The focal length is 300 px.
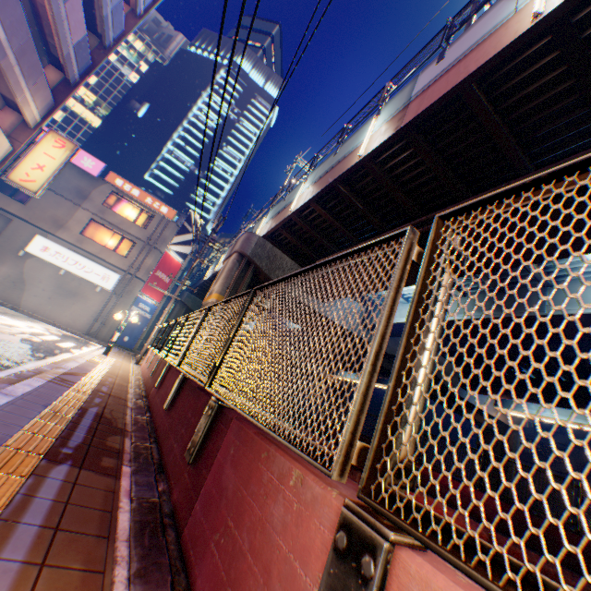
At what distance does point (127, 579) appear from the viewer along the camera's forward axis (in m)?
1.78

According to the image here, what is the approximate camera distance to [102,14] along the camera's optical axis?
14.6 meters

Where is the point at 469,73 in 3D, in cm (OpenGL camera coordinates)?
(398, 508, -676)

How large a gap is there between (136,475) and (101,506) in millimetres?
796

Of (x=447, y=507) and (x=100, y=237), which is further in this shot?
(x=100, y=237)

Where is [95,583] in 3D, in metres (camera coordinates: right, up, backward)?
(-1.12, -1.61, -1.66)

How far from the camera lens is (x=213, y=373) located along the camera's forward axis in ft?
9.87

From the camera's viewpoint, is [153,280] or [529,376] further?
[153,280]

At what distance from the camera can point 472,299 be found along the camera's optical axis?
559 inches

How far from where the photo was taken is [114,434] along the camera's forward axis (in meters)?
4.08

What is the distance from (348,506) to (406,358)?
606mm

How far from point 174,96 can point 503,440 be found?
7209 centimetres

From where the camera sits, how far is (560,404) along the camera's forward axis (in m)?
19.4

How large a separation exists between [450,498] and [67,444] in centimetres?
1227

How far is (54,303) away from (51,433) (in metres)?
24.4

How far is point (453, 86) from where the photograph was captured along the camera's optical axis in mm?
7074

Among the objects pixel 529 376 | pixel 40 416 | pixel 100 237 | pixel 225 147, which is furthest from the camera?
pixel 225 147

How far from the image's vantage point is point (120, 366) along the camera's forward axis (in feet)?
39.8

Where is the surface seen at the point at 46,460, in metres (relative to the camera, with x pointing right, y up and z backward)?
(-2.27, -1.51, -2.70)

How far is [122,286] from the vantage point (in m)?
24.4

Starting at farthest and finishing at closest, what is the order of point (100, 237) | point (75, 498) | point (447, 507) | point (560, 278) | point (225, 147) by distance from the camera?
point (225, 147)
point (100, 237)
point (560, 278)
point (447, 507)
point (75, 498)

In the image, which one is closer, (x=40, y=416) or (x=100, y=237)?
(x=40, y=416)

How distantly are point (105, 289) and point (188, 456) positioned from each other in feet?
83.7
